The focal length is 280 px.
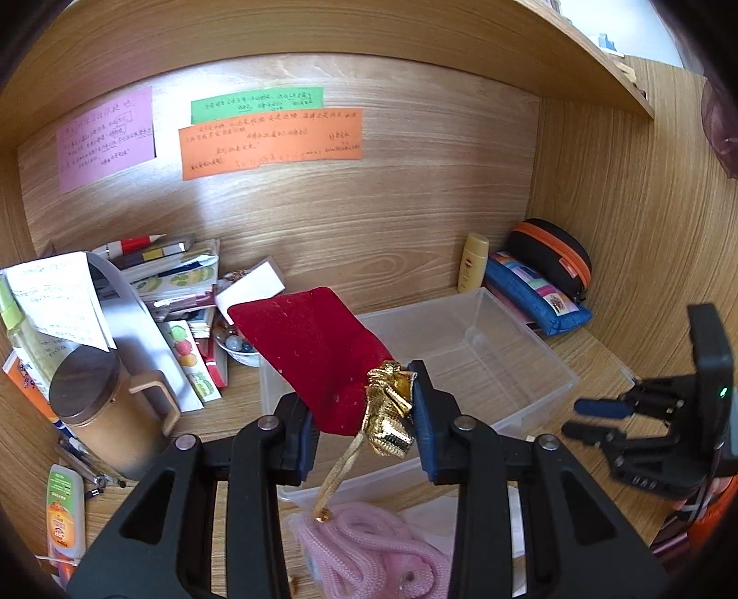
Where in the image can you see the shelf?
(576, 55)

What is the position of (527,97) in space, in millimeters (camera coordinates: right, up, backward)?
(261, 329, -322)

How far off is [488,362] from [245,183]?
0.352 m

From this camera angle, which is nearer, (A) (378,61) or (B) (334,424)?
(B) (334,424)

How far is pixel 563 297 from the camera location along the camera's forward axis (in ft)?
1.121

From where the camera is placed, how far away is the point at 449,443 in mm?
73

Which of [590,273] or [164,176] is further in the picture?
[590,273]

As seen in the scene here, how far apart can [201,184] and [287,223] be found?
114 mm

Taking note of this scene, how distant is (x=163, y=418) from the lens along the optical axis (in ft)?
0.681

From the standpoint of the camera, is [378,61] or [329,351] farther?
[378,61]

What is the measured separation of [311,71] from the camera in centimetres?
22.7

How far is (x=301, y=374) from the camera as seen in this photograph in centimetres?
9.4

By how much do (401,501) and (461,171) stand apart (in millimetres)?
407

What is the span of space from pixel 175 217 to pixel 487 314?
38.2cm

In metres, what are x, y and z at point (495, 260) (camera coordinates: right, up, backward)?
(0.198, 0.059, -0.410)

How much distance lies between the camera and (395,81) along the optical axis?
26.4 centimetres

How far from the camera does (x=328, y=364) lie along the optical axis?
0.358 feet

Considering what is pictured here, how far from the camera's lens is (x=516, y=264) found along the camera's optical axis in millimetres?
392

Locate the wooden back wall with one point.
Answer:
[369, 221]
